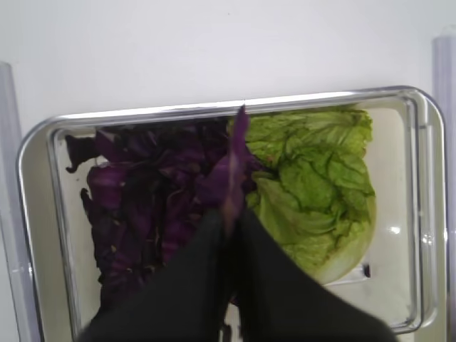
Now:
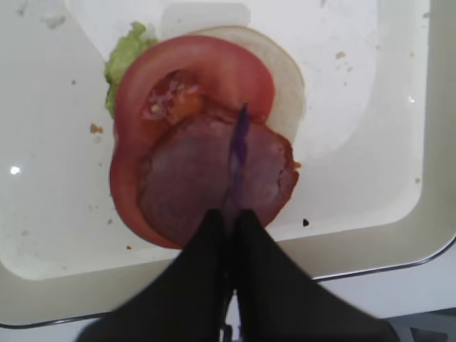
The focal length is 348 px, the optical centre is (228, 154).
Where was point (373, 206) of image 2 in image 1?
out of view
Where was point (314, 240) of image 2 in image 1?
out of view
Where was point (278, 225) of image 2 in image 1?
out of view
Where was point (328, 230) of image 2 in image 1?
out of view
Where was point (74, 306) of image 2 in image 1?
out of view
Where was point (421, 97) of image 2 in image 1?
out of view
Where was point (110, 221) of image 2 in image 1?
out of view
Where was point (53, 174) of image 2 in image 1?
out of view
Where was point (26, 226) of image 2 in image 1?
out of view
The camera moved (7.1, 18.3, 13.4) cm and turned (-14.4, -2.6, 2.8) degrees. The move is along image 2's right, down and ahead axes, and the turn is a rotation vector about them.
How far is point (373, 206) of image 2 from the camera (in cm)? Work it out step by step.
Same point in image 1: out of view, so can't triangulate
Estimated depth: about 19.1 cm
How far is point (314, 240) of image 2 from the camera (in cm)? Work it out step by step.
Same point in image 1: out of view, so can't triangulate
Estimated depth: about 19.3 cm
